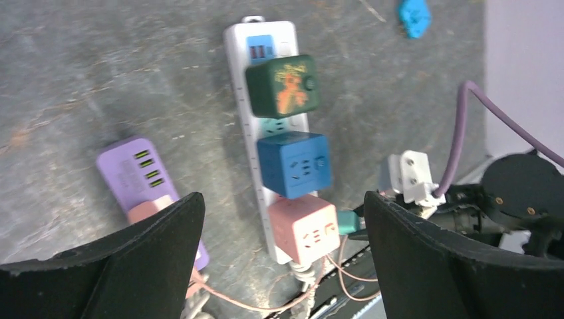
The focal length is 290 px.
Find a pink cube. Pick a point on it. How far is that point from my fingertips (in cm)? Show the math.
Where the fingertips would meet: at (282, 196), depth ≈ 14.9 cm
Pink cube: at (304, 215), depth ≈ 31.6 cm
Ahead = object depth − fingertip depth = 31.6 − 14.9 = 16.7 cm
Right of the fingertips ≈ 2.1 cm
Down from the fingertips ≈ 4.2 cm
Straight-line distance = √(ahead² + right² + down²) = √(16.7² + 2.1² + 4.2²) = 17.3 cm
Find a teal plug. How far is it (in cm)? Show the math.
Location: (347, 218)
Opposite edges: (347, 210), (349, 232)
Size in the image = √((349 − 347)² + (232 − 210)²) = 22 px
Physical size ≈ 3.0 cm
Distance from the camera = focal length × physical size ÷ size in the image = 290 × 3.0 ÷ 22 = 39.5 cm
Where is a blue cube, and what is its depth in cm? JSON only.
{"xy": [292, 151], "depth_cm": 29.3}
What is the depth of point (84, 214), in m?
0.277
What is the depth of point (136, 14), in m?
0.274
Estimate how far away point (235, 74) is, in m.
0.325
